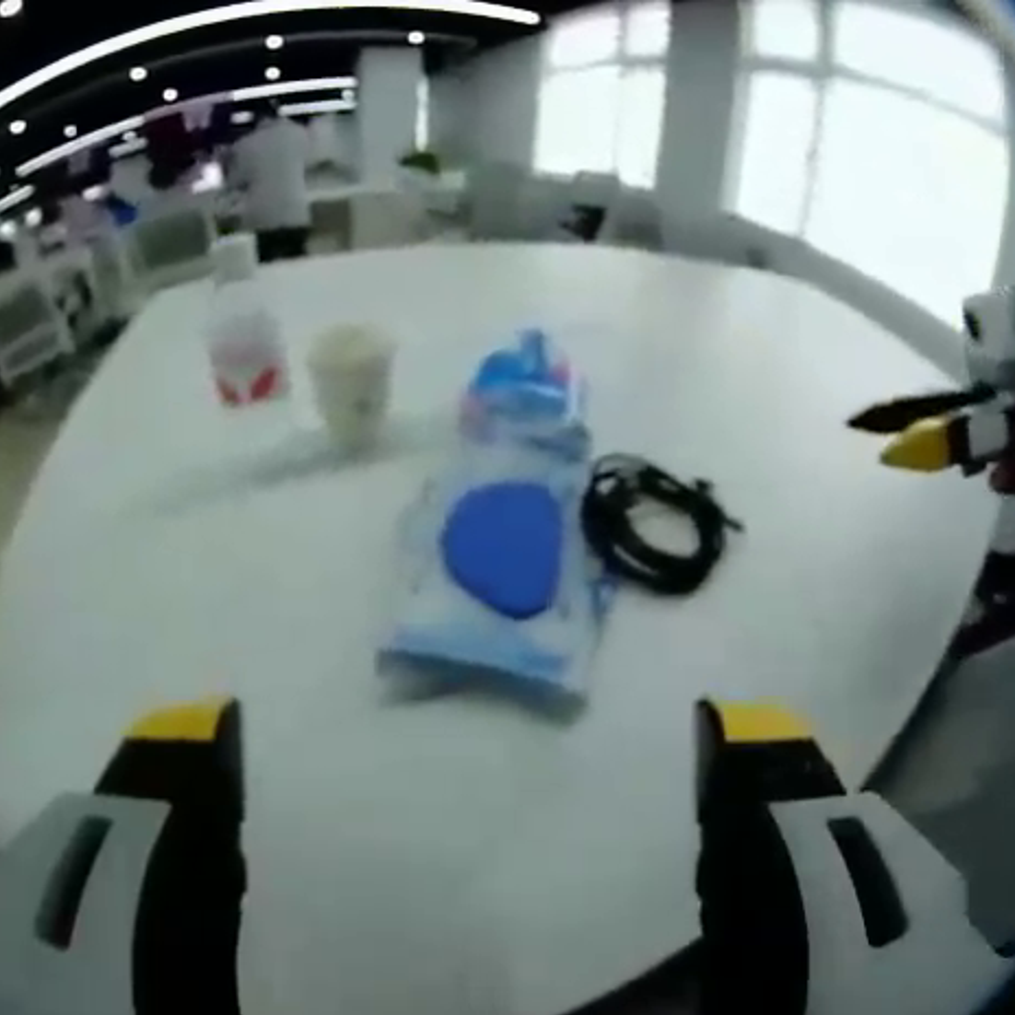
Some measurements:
To approach the blue tissue pack near (504,596) from the side facing the paper cup near (348,359), do I come in from the right or left, in the camera view?
Answer: left
If the arm swaps the places of the paper cup near (348,359) and the blue tissue pack near (504,596), which way does the paper cup near (348,359) travel in the image, right or left?
Answer: right
Plotting raw top-origin pixel (x, y) centers on a standard y-up chart, which point sits nearer the chart's top, the blue tissue pack near (504,596) or the paper cup near (348,359)?
Answer: the blue tissue pack
If the items were numbered upward starting from the bottom of the picture, which of the paper cup near (348,359) or the blue tissue pack near (504,596) gets the larger number?
Answer: the paper cup
